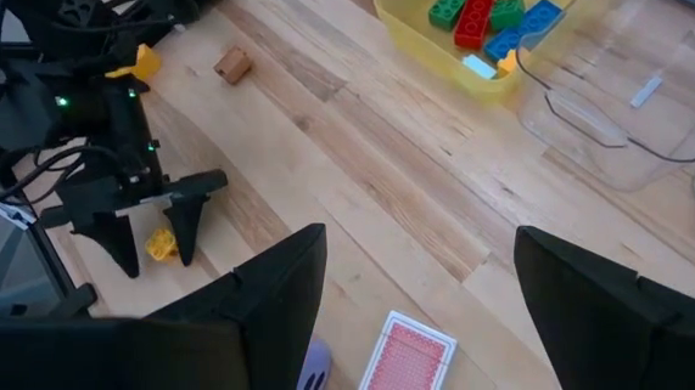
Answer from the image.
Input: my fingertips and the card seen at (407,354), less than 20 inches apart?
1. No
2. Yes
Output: 2
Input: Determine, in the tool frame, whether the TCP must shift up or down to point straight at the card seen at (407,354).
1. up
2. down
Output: 2
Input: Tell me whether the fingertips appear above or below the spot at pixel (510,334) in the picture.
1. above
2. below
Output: 1
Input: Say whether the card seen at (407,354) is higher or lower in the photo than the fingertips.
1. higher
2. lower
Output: 2
